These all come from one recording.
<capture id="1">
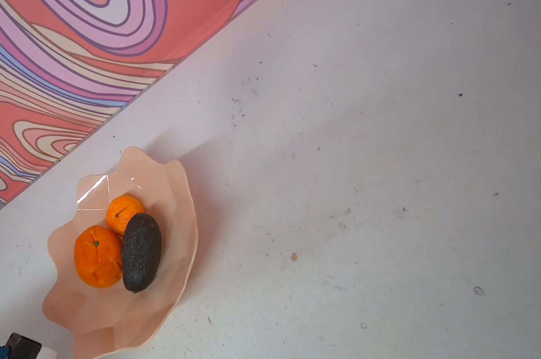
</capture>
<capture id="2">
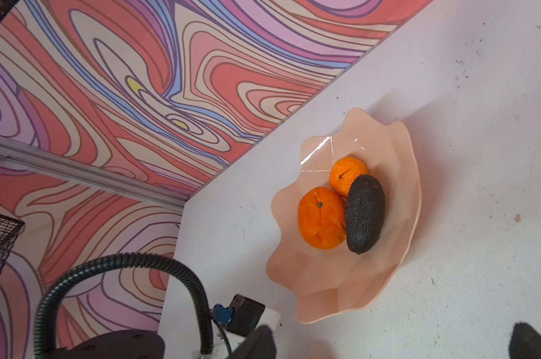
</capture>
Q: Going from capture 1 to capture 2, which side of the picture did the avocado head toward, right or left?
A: right
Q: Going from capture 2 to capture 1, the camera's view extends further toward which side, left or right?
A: right
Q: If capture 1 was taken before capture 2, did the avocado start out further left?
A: yes
